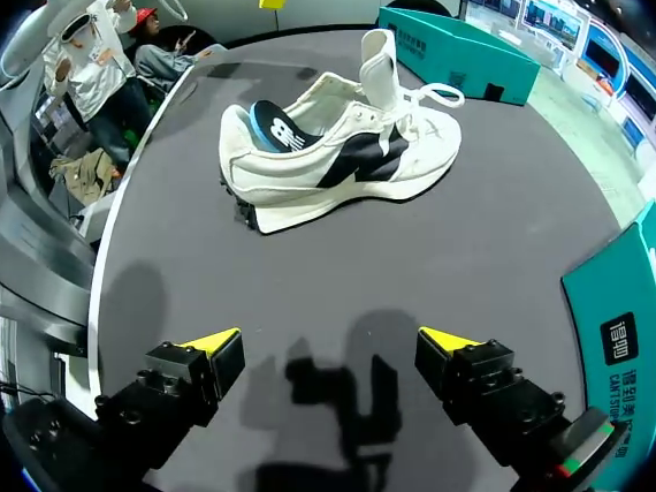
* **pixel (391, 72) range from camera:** 15.0 cm.
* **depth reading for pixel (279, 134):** 19.7 cm.
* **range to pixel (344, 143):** 19.0 cm.
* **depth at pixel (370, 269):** 23.0 cm.
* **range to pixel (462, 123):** 33.9 cm.
